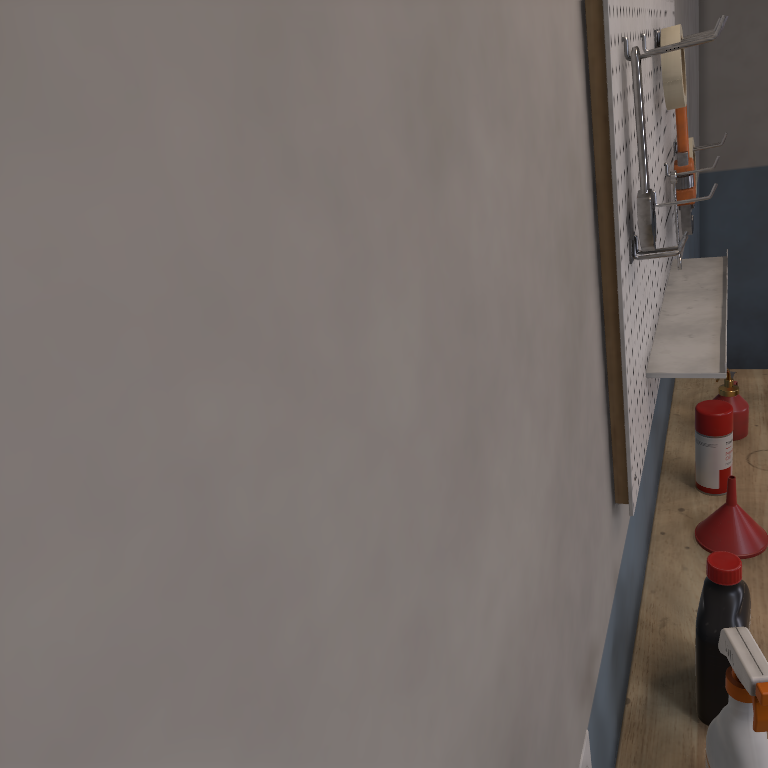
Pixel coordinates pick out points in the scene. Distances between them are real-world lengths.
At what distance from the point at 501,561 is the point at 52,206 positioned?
347mm

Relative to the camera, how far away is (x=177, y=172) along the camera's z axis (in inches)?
6.73

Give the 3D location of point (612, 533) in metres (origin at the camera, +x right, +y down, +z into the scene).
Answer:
(0.278, 0.182, 0.842)

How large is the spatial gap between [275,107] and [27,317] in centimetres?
10.7

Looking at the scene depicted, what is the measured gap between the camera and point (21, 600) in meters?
0.134

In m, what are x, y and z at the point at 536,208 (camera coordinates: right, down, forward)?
(0.108, -0.124, 0.491)

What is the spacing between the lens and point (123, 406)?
15.6 cm

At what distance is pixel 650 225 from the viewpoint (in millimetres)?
736

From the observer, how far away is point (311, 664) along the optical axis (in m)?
0.229

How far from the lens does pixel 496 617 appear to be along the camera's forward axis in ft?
1.363

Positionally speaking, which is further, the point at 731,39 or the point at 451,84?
the point at 731,39

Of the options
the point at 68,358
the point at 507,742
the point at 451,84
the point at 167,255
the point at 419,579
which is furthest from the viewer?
the point at 507,742

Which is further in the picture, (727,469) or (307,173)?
(727,469)

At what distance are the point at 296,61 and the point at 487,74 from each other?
0.205 meters

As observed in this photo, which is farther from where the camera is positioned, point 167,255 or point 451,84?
point 451,84

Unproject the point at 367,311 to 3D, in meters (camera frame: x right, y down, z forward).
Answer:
(-0.006, -0.027, 0.262)

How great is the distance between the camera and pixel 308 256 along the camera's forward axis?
22.5 cm

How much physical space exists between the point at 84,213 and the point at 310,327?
9.1cm

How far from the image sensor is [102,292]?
0.151m

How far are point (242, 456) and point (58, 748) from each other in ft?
0.264

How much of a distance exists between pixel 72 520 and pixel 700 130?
351.6 cm

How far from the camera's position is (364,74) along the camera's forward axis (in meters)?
0.258

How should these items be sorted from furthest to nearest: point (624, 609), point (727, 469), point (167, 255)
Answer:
point (727, 469) > point (624, 609) > point (167, 255)
